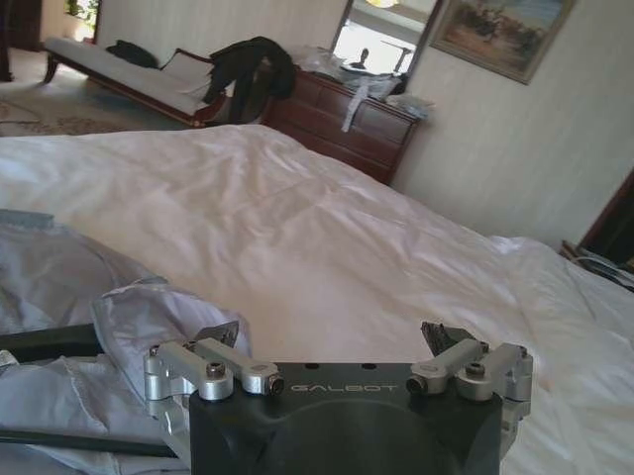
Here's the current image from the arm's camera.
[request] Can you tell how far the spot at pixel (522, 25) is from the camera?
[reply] About 285.1 cm.
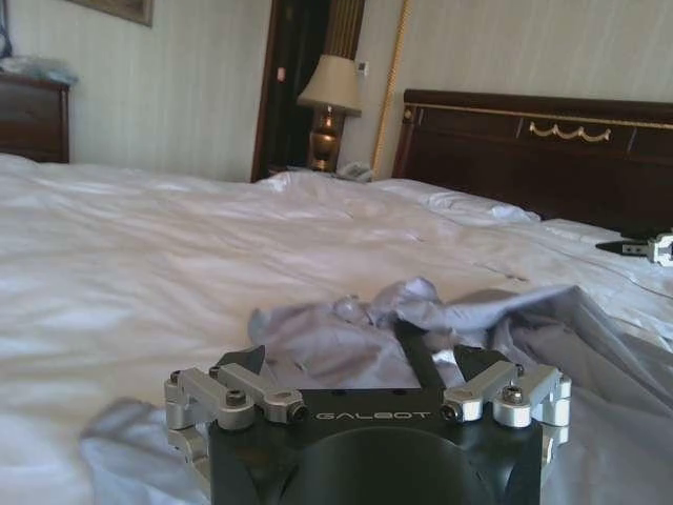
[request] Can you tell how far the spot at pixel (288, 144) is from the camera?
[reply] About 397.1 cm.
